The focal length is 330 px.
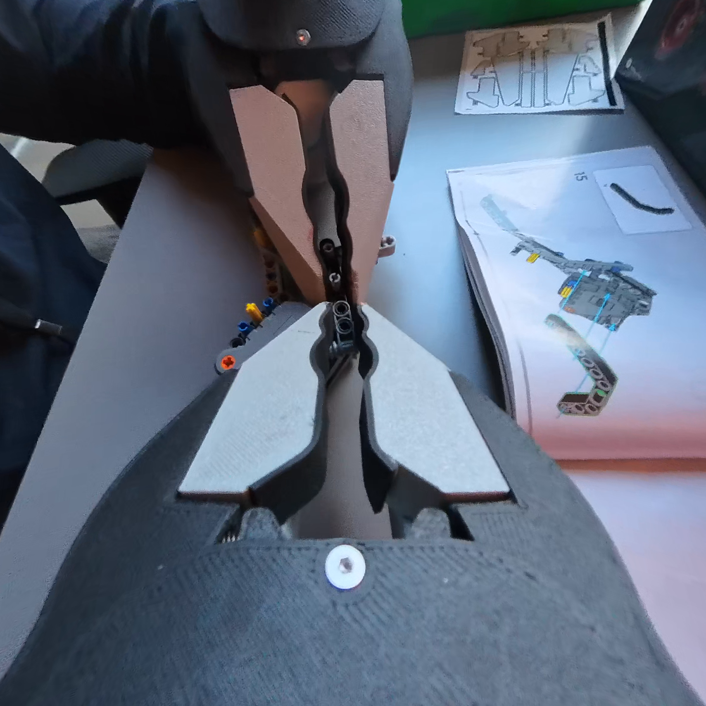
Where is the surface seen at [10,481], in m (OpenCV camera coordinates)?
(-0.237, 0.088, 0.227)

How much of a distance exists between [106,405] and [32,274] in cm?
15.1

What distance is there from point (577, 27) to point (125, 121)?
1.249 ft

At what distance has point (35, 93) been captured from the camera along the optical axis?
24.7 centimetres

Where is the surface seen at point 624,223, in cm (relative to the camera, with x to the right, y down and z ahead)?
(15.3, -7.4, 18.9)

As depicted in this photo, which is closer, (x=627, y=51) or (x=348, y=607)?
(x=348, y=607)

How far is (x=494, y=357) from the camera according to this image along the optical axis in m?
0.17

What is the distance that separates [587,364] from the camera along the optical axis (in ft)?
0.44

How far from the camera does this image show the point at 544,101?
0.24 metres

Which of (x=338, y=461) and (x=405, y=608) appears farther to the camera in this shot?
(x=338, y=461)

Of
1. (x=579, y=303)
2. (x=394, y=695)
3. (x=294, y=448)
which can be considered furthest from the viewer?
(x=579, y=303)

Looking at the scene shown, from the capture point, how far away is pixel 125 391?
0.610ft

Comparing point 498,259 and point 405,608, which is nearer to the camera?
point 405,608

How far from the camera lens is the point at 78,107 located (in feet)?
0.84

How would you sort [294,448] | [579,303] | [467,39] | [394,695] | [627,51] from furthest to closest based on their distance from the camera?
[467,39] > [627,51] > [579,303] > [294,448] > [394,695]

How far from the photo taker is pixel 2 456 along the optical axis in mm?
221

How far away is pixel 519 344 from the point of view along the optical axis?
139 millimetres

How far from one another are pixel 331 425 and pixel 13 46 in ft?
1.16

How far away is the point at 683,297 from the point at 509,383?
3.67 inches

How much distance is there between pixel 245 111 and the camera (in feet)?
0.42

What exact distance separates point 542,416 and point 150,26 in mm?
336

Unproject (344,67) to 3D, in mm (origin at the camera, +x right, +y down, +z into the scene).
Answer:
(-4, -118, 132)

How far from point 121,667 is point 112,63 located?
350 mm
